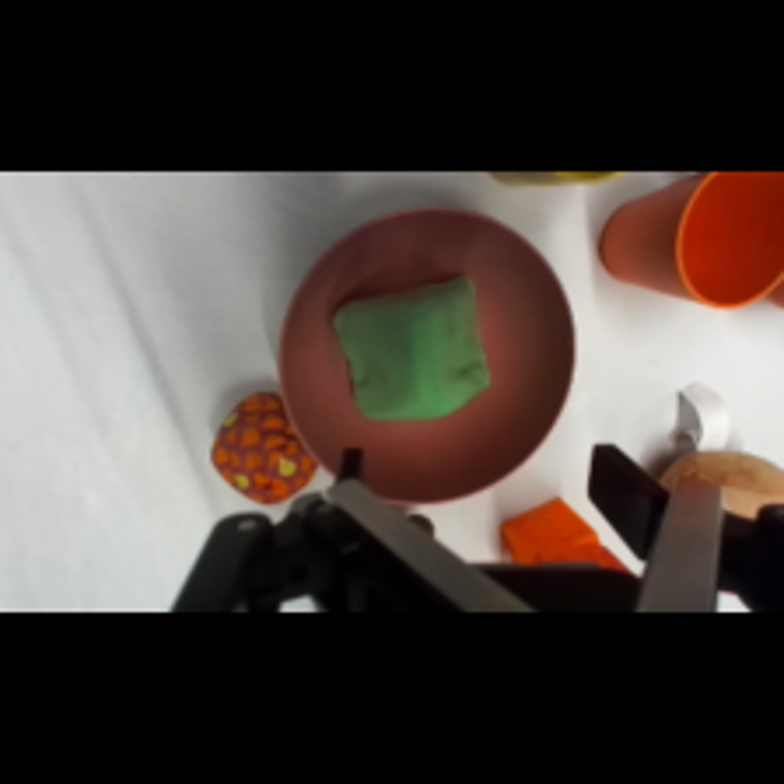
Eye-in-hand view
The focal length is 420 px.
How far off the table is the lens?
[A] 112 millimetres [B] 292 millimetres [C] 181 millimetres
B

